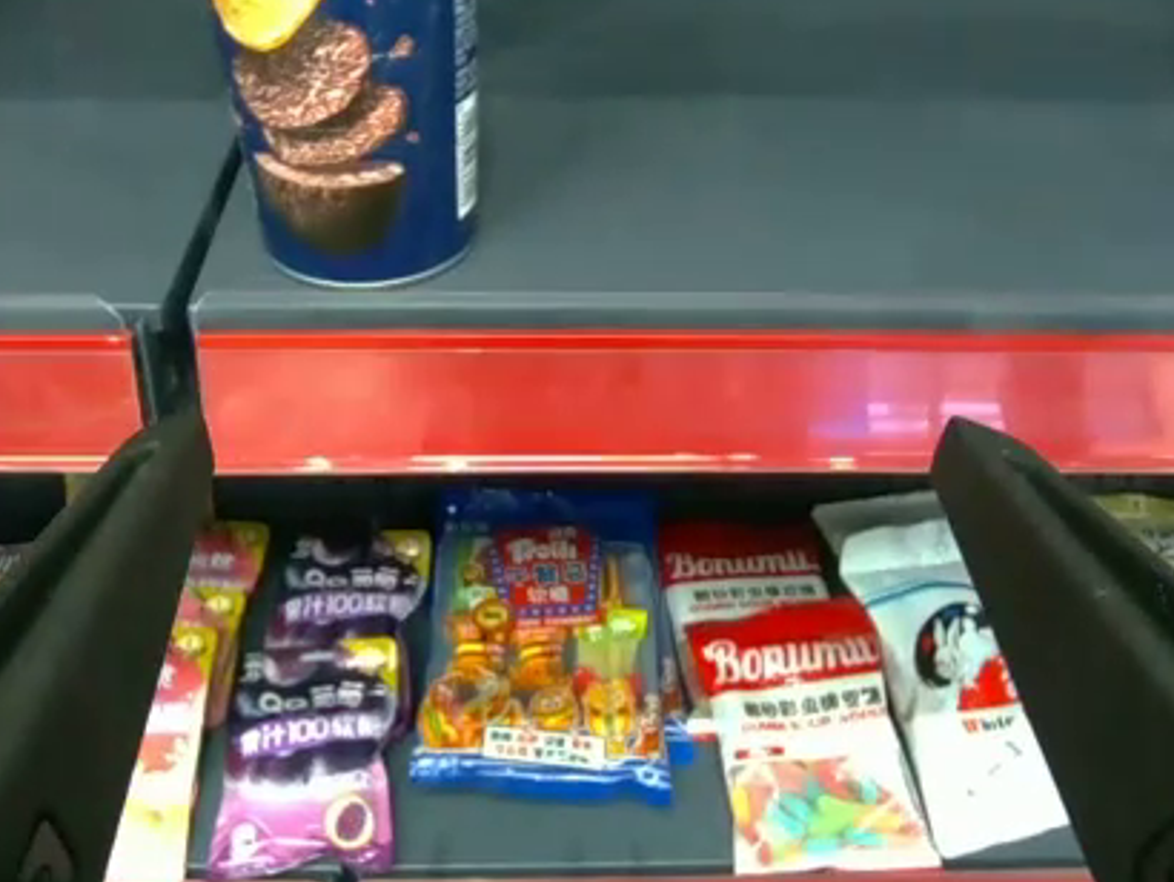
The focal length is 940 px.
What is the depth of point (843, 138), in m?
0.335
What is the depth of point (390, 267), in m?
0.264
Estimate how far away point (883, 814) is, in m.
0.570
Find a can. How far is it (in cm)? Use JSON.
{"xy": [347, 30], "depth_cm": 22.1}
